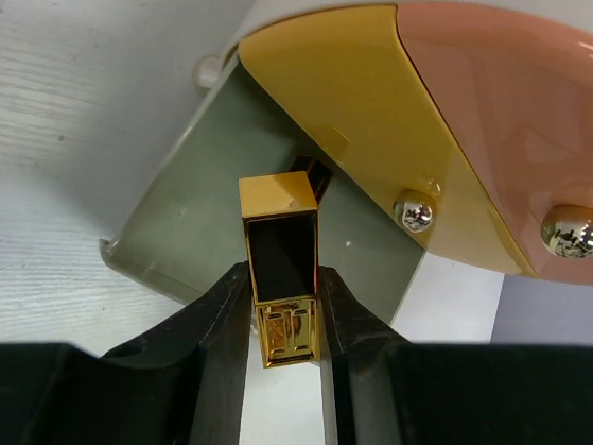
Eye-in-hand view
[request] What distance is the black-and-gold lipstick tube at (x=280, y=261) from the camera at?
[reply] 13.2 cm.
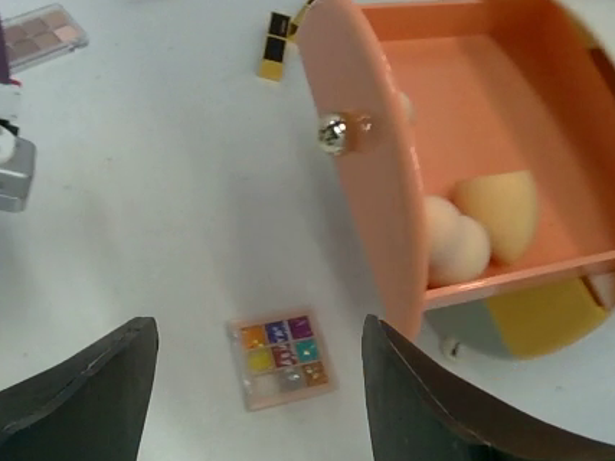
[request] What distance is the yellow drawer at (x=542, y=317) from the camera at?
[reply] 34.8 cm.
